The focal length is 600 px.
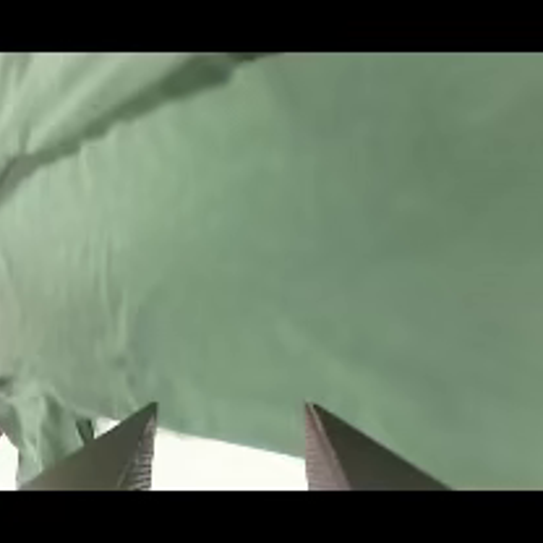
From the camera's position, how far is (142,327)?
413 millimetres

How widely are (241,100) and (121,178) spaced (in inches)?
4.83

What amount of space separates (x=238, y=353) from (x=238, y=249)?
0.062 metres

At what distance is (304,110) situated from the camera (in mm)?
296

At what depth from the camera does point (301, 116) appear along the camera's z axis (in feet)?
0.974

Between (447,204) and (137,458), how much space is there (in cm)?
16.4

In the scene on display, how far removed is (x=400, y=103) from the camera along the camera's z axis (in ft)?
0.857

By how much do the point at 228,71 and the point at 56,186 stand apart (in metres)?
0.209

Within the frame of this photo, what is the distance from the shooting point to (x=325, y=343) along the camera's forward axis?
0.306m

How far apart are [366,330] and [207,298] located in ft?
0.370

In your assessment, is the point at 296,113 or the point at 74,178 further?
the point at 74,178

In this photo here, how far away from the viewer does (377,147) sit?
27.2cm

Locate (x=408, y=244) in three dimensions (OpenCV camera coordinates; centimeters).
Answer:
(6.0, -1.2, 26.8)

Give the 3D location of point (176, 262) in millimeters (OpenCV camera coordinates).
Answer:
(-61, -6, 378)

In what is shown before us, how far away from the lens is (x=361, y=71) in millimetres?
272

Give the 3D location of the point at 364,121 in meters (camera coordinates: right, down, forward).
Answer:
(0.041, -0.067, 0.274)

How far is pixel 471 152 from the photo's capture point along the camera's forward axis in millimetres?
244

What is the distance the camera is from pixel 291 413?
328 millimetres

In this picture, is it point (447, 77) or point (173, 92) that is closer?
point (447, 77)

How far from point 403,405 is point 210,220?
152 millimetres
